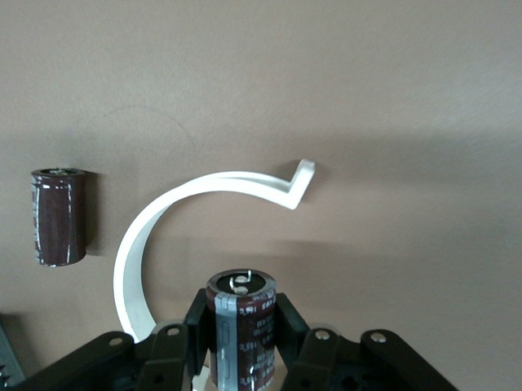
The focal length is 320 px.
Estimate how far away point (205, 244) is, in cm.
22.1
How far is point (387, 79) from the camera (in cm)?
18.7
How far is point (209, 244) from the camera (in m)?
0.221
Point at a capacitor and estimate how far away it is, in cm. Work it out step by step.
Pixel: (242, 327)
Opposite edges: (215, 329), (273, 329)
Apparent size = 273 − 215 = 58 px
Physical size ≈ 2.4 cm
Depth = focal length × physical size / apparent size = 320 × 2.4 / 58 = 13.2 cm
